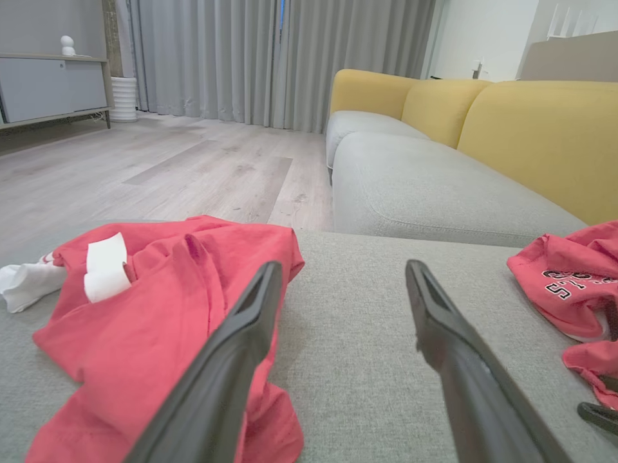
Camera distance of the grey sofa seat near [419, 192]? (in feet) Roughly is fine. Estimated at 2 feet.
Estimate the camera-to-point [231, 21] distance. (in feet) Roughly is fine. I'd say 10 feet.
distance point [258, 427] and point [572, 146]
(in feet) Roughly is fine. roughly 3 feet
